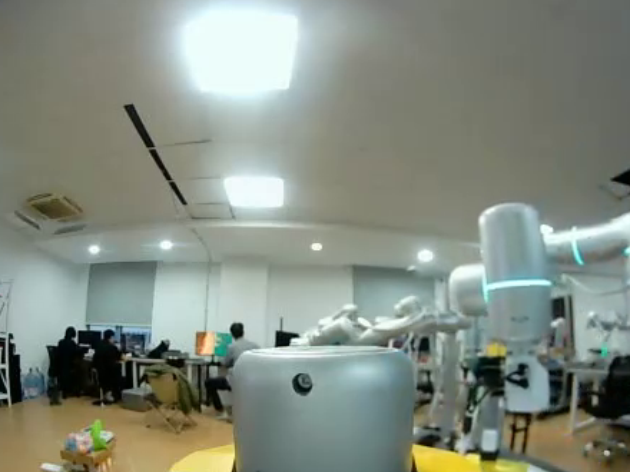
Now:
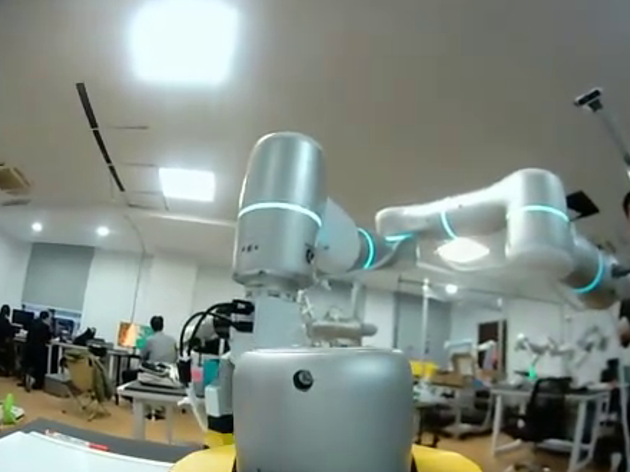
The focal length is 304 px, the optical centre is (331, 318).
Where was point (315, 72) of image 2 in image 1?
[383, 73]
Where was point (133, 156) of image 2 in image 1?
[194, 170]
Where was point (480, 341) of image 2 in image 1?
[552, 319]
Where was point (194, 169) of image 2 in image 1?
[260, 177]
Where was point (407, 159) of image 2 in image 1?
[474, 150]
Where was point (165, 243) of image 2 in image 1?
[232, 250]
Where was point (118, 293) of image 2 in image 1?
[187, 303]
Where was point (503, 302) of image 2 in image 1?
[567, 278]
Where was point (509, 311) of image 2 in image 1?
[573, 286]
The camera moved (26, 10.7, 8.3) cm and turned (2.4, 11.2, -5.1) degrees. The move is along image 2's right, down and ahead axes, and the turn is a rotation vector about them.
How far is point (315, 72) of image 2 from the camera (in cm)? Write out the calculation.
Same point in image 1: (383, 73)
Lens distortion: too large to triangulate
Depth ≈ 142.0 cm
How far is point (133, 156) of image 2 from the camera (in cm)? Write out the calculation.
Same point in image 1: (194, 170)
Lens distortion: too large to triangulate
Depth ≈ 212.6 cm
